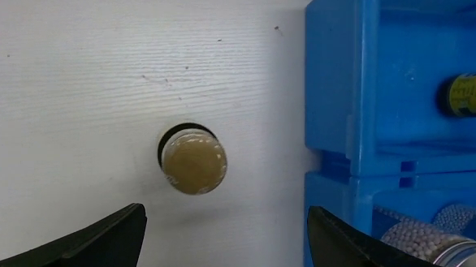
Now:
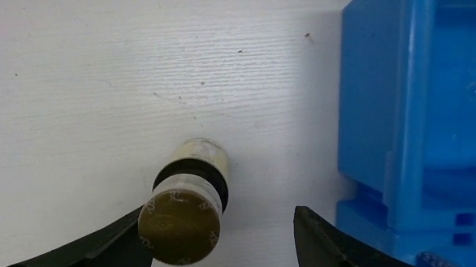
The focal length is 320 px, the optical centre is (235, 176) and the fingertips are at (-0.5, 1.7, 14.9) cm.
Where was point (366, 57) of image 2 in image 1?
[328, 44]
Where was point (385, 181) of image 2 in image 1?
[347, 139]
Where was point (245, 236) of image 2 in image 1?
[223, 222]
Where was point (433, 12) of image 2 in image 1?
[380, 5]
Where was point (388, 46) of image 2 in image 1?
[346, 34]
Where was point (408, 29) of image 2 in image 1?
[361, 18]
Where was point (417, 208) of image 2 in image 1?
[373, 157]
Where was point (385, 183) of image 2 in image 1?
[347, 141]
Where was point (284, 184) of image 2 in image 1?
[260, 160]
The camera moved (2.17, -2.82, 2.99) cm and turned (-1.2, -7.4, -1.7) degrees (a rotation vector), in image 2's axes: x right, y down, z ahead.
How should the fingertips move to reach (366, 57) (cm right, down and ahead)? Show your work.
Same point in image 1: (328, 44)
Lens distortion: small
With the camera's turn undone = (328, 44) rotated by (1.2, 7.4, 1.7) degrees = (380, 33)
Parallax in y = 33 - 57 = -24 px
Pixels from centre = 33 - 176 = -143 px
Depth = (focal length * move down - pixels from centre * move ahead) / parallax = (320 * (-2.82) - (-143) * 2.99) / (-24) = (-902.4 - (-427.57)) / (-24) = -474.83 / (-24) = 19.8 cm
Right of the camera ≈ 8.2 cm
Down from the camera ≈ -7.5 cm
From the fingertips = (right, down, depth) - fingertips = (8.2, -7.5, 19.8) - (-0.5, 1.7, 14.9) = (8.7, -9.2, 4.9) cm
Between the fingers? no
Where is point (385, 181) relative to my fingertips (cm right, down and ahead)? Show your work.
Same point in image 1: (347, 139)
Lens distortion: small
With the camera's turn undone = (347, 139) rotated by (1.2, 7.4, 1.7) degrees = (397, 134)
Parallax in y = 134 - 181 = -47 px
Pixels from centre = 134 - 176 = -42 px
Depth = (focal length * move down - pixels from centre * move ahead) / parallax = (320 * (-2.82) - (-42) * 2.99) / (-47) = (-902.4 - (-125.58)) / (-47) = -776.82 / (-47) = 16.5 cm
Right of the camera = (x - centre x) * depth / focal length = (385 - 235) * 16.5 / 320 = 7.7 cm
Down from the camera = (y - centre y) * depth / focal length = (181 - 176) * 16.5 / 320 = 0.3 cm
From the fingertips = (right, down, depth) - fingertips = (7.7, 0.3, 16.5) - (-0.5, 1.7, 14.9) = (8.2, -1.4, 1.6) cm
Between the fingers? no
